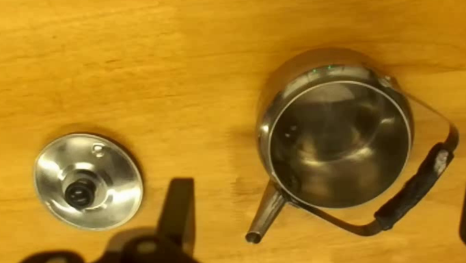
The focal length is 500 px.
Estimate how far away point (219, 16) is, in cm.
37.8
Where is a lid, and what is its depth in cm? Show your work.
Pixel: (87, 174)
Endpoints: (35, 182), (142, 182)
Apparent size = 142 - 35 = 107 px
True size ≈ 9.2 cm
Distance = focal length * true size / apparent size = 500 * 9.2 / 107 = 43.0 cm
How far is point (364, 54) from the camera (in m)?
0.381
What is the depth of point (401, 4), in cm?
36.8
